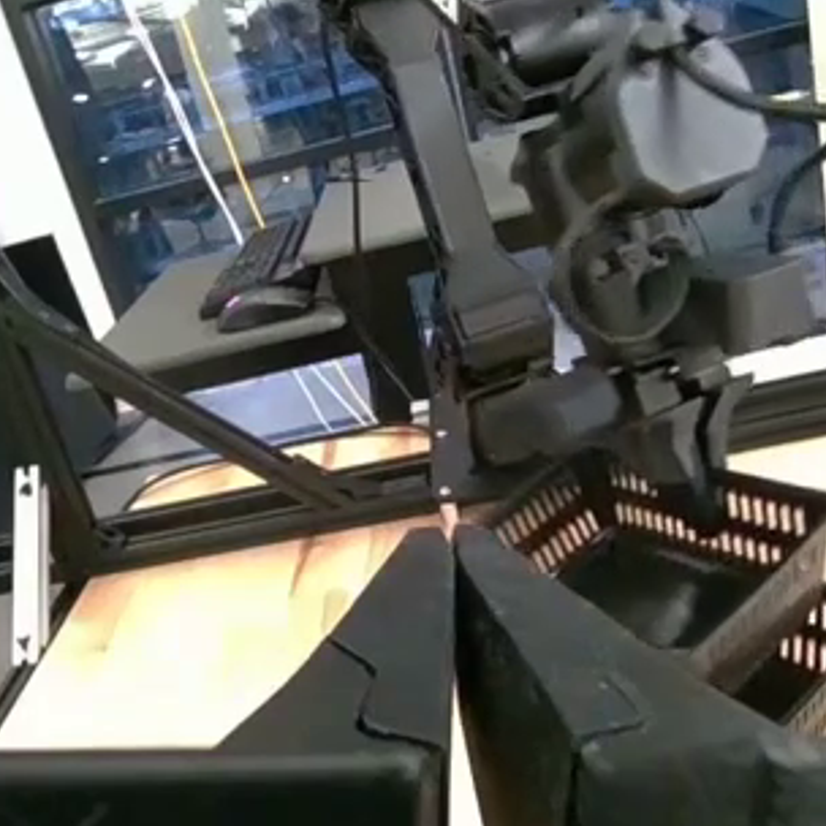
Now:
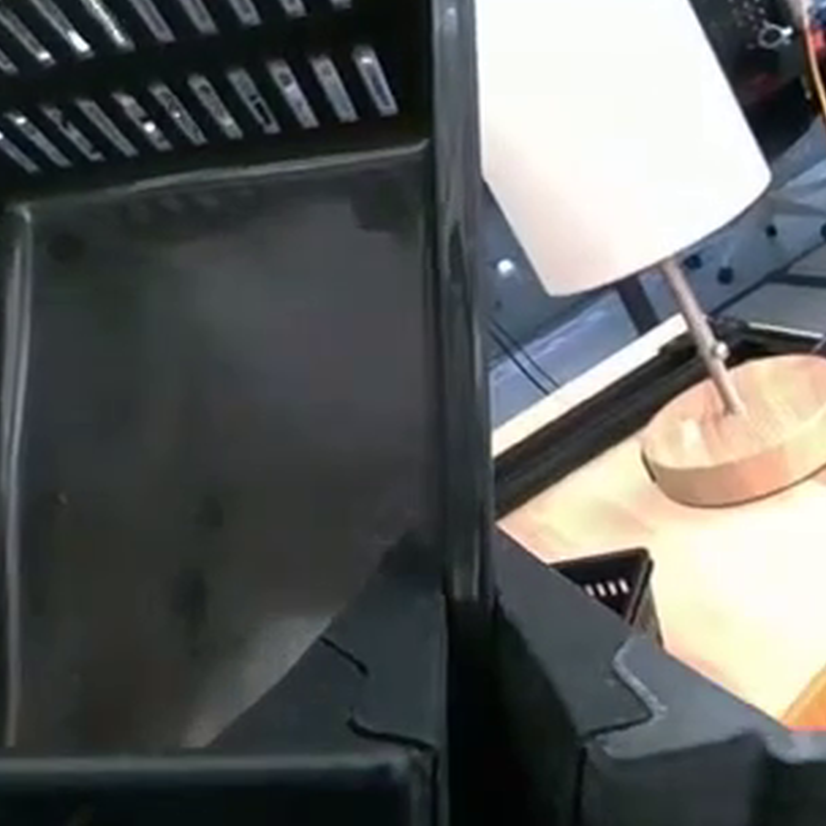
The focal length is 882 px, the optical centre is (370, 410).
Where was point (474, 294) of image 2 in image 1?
moved
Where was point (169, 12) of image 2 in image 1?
out of view
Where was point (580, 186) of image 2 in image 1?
out of view
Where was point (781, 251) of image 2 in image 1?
out of view
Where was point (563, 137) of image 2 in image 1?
out of view
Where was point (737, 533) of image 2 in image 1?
out of view
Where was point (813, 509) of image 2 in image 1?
out of view
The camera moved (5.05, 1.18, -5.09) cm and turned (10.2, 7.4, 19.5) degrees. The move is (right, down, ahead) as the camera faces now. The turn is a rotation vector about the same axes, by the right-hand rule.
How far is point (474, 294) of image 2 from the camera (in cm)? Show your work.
In image 1: it moved, so can't triangulate
Depth by eye ≈ 9.9 cm
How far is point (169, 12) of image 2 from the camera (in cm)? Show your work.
In image 1: out of view, so can't triangulate
Depth by eye ≈ 15.9 cm
